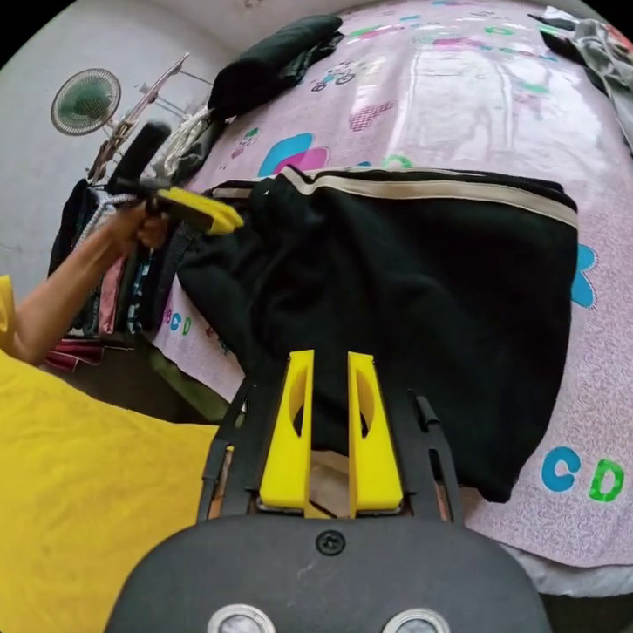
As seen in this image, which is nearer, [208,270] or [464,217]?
[464,217]

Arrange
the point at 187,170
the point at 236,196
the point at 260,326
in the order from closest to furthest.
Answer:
the point at 260,326, the point at 236,196, the point at 187,170

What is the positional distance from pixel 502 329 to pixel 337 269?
15.7 cm

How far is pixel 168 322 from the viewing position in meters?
0.49

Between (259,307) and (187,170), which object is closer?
(259,307)

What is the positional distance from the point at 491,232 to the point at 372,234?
102 millimetres

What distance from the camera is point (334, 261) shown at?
24.2 cm

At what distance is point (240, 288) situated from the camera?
34.7 cm

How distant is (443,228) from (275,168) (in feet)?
1.15

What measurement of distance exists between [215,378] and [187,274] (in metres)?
0.20

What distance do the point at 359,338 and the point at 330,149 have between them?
31.3cm

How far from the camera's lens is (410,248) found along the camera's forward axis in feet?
0.68

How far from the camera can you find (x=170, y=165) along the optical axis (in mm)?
676

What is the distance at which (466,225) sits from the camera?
0.559ft

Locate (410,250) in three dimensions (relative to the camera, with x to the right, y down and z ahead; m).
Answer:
(0.083, -0.061, 0.207)

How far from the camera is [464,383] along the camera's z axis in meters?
0.17

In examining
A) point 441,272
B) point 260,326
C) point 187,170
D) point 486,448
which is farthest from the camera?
point 187,170

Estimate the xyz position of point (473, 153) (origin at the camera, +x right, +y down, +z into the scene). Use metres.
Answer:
(0.177, -0.197, 0.216)

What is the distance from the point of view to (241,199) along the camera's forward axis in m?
0.39

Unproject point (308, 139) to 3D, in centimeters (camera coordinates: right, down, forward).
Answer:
(-1.7, -32.2, 38.7)

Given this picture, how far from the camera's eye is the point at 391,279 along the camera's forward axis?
0.655 feet

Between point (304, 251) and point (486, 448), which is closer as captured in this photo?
point (486, 448)

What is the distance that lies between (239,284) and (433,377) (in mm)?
287
